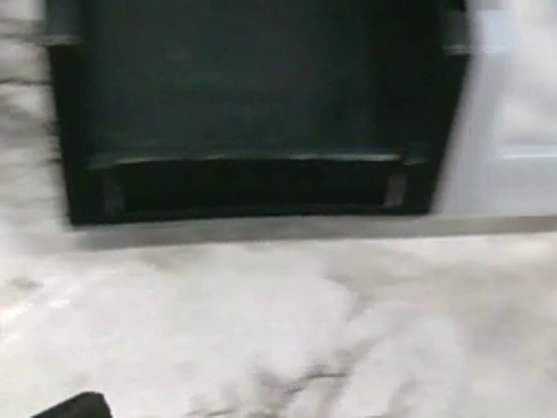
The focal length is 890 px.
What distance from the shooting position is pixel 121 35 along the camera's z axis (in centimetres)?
32.4

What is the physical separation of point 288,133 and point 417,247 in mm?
63

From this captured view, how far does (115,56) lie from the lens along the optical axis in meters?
0.322

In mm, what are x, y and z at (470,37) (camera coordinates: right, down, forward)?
(57, -50, 262)

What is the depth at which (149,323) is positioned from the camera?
1.018ft

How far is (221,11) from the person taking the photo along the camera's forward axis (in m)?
0.332

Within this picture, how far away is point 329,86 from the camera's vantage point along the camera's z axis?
333mm

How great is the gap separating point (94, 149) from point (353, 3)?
0.409 ft

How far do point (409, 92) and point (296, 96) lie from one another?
0.161 feet

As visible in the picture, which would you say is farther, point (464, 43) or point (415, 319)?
point (415, 319)

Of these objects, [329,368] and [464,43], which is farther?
[329,368]

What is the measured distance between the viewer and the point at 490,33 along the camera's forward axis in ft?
0.863

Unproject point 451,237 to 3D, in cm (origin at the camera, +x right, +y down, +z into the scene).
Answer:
(6.7, 1.1, 33.3)

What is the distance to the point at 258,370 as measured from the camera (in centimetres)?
31.3

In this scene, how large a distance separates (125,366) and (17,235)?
2.20 inches

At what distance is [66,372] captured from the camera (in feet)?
0.995

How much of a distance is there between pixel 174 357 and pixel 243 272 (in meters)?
0.038

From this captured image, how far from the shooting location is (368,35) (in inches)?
13.29

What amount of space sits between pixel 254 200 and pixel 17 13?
4.21 inches

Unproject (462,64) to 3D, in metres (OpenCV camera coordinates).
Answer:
(0.055, -0.043, 0.263)
